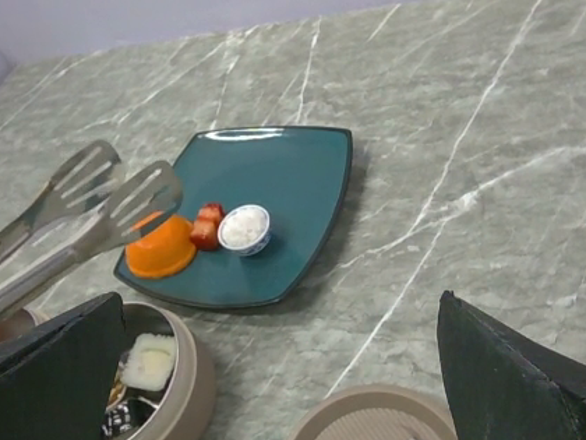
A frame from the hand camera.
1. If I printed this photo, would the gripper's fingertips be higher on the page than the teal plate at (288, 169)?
No
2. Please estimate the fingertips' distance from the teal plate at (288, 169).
Approx. 13.0 inches
